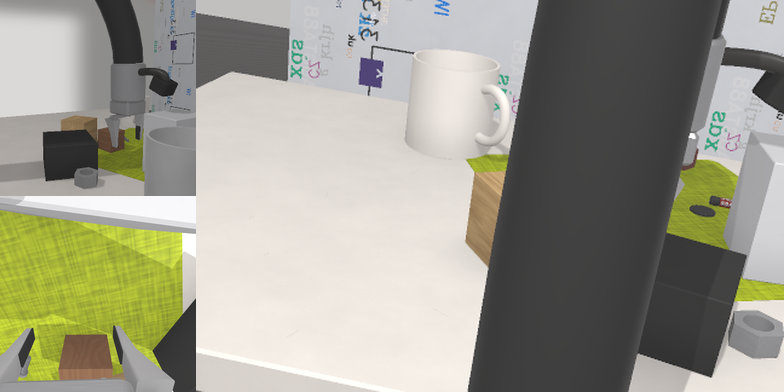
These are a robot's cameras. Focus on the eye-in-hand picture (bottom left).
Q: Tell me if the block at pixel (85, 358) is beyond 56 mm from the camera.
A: Yep.
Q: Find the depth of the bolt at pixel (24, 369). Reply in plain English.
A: The camera depth at the bolt at pixel (24, 369) is 160 mm.
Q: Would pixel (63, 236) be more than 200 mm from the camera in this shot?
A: Nope.
